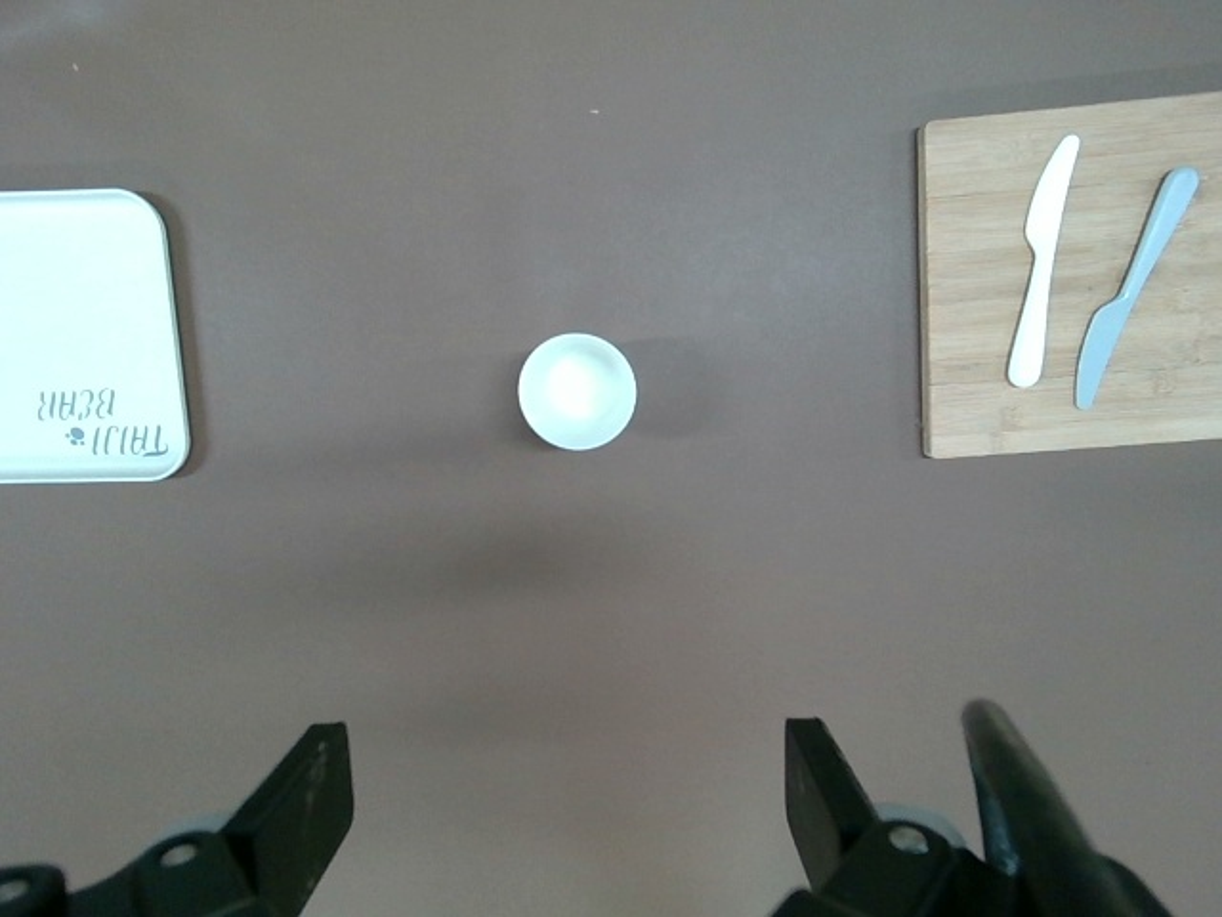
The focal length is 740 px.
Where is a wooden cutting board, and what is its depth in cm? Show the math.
Position in the image: (982, 163)
Endpoints: (1069, 106), (1075, 446)
Span in the image = sqrt((1075 - 1069)**2 + (446 - 106)**2) = 340 px
True span ~ 23.8 cm
Depth = focal length * true span / span in the image = 740 * 23.8 / 340 = 51.8 cm
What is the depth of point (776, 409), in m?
0.56
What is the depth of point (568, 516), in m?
0.58
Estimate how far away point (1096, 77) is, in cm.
51.2
